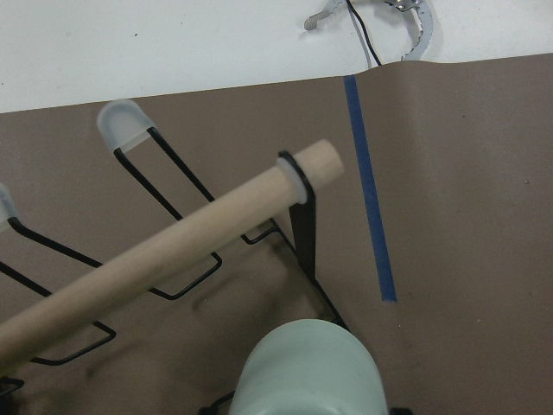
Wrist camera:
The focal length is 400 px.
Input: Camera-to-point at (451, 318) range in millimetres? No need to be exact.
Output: 281 millimeters
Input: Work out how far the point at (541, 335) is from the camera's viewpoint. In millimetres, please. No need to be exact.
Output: 274 millimeters
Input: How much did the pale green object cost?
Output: I can't tell its price from the photo.
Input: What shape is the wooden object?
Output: A long, straight cylinder.
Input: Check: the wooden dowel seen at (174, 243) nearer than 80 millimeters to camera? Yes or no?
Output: no
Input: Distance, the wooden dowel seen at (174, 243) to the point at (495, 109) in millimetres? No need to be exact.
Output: 315 millimeters
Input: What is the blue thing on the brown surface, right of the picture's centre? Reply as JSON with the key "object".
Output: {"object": "strip of tape"}
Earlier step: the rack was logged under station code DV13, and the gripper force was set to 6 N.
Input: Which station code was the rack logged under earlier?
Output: The rack was logged under station code DV13.
